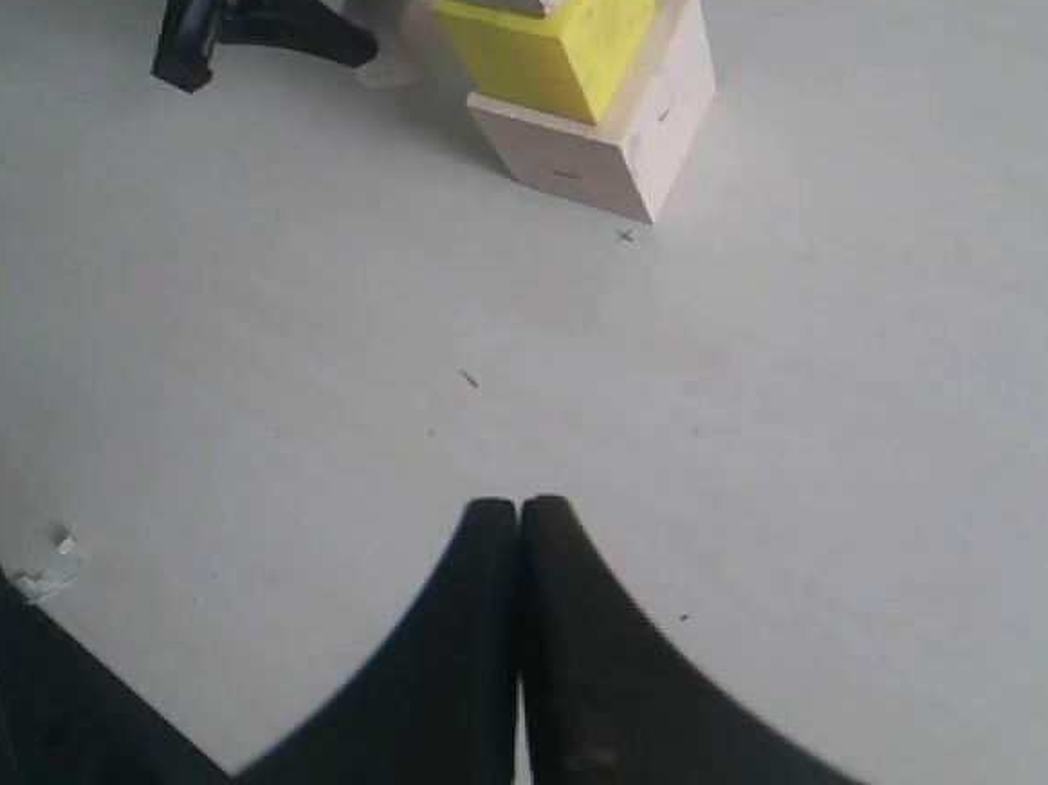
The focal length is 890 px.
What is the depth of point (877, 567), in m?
0.36
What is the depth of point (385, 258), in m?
0.49
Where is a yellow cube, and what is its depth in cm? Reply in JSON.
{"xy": [560, 64], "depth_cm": 34.2}
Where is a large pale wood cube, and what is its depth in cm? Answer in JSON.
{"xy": [615, 166], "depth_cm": 39.6}
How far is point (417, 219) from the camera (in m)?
0.49
